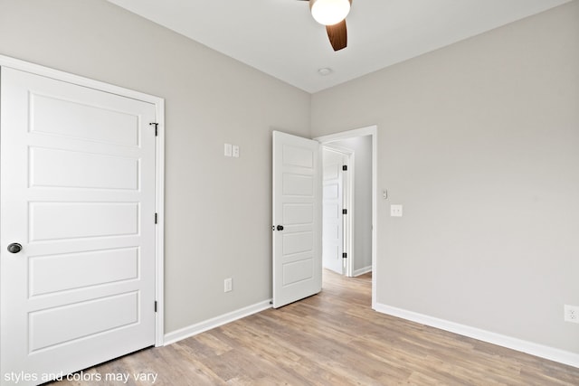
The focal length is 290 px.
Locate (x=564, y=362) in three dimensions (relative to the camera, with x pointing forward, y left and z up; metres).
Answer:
(2.24, -2.15, -1.33)

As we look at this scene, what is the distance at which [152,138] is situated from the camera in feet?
8.14

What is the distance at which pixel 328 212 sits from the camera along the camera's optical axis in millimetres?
5211

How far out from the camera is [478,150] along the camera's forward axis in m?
2.70

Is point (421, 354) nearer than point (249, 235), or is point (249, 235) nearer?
point (421, 354)

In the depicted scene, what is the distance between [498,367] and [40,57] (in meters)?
4.02

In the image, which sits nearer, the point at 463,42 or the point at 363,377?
the point at 363,377

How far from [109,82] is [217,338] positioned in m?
2.39

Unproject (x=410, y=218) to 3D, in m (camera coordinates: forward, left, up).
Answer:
(3.14, -1.33, -0.28)

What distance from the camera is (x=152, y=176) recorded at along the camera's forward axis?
8.13 ft

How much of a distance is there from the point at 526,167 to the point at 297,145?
2.35 meters

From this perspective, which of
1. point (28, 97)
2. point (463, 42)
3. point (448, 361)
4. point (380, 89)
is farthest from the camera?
point (380, 89)

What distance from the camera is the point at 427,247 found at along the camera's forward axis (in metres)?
3.02

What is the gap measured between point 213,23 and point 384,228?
274cm

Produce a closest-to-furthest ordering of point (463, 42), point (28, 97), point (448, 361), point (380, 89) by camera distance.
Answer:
point (28, 97)
point (448, 361)
point (463, 42)
point (380, 89)

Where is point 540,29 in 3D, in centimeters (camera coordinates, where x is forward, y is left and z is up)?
(239, -210, 137)

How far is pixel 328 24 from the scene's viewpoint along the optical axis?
6.01 ft

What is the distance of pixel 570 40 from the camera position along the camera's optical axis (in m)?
2.26

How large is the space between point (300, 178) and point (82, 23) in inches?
102

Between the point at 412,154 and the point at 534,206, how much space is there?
1.16 metres

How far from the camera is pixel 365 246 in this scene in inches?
205

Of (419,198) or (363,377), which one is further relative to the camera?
(419,198)

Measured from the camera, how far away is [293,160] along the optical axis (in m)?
3.67
